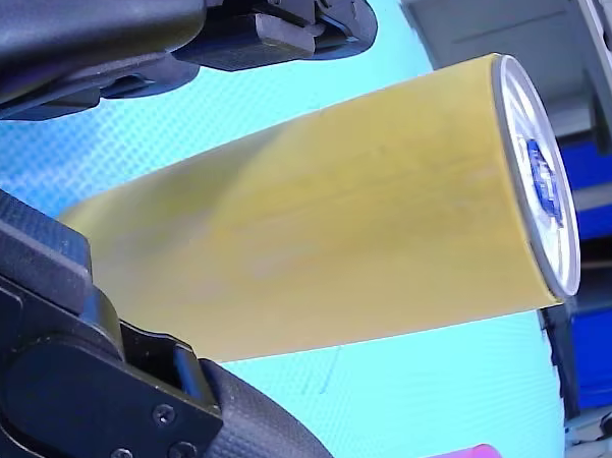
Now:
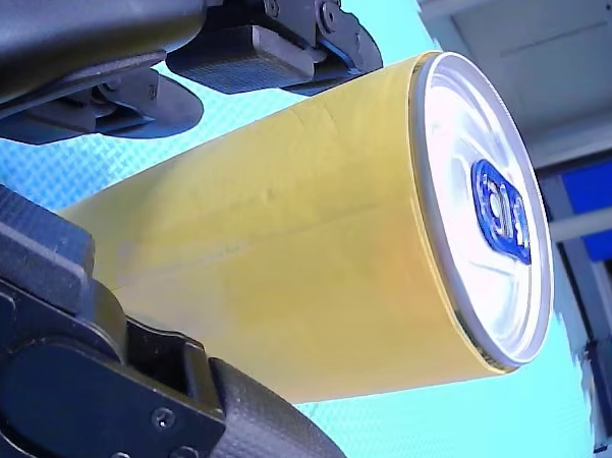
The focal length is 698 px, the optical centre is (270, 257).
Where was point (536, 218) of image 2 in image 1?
[562, 190]
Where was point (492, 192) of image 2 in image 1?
[539, 165]
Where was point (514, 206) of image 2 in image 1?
[551, 177]
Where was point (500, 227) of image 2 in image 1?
[546, 192]
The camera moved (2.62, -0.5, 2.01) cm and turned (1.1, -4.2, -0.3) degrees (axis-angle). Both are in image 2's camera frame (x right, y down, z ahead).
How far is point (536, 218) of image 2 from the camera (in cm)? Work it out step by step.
Same point in image 1: (562, 190)
Lens distortion: too large to triangulate
Depth by eye ~ 10.9 cm
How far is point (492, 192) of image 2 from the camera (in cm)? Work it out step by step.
Same point in image 1: (539, 165)
Lens distortion: too large to triangulate
Depth by eye ~ 9.4 cm
